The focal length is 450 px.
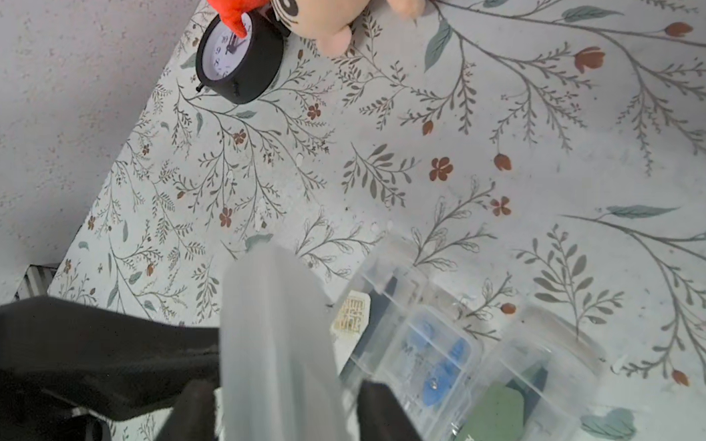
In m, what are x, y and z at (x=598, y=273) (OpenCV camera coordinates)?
(0.127, 0.024, 0.265)

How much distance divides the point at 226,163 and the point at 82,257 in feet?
0.867

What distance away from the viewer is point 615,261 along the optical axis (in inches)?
10.34

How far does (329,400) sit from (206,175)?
0.387m

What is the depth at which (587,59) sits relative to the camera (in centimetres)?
28.5

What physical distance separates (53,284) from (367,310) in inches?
19.15

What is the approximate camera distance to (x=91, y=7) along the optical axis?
1.648 ft

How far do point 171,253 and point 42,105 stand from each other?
0.282 meters

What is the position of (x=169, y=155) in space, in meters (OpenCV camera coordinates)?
(-0.213, -0.071, 0.489)

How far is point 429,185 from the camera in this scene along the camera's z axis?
322mm

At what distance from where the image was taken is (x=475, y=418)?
26.6 centimetres

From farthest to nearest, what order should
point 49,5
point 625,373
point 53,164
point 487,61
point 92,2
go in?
point 53,164 > point 92,2 > point 49,5 > point 487,61 > point 625,373

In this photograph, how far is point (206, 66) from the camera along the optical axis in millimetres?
420

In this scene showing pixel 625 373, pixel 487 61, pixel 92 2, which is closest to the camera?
pixel 625 373

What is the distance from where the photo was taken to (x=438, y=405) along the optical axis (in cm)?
28.2

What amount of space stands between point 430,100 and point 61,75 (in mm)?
481

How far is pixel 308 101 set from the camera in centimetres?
39.3

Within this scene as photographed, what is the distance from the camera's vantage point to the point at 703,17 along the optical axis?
0.854ft

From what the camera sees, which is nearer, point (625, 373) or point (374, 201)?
point (625, 373)

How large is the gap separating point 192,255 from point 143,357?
1.087 ft

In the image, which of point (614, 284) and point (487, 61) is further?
point (487, 61)

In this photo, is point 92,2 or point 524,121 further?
point 92,2

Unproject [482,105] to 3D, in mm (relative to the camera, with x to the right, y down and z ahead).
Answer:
(85, -74, 312)
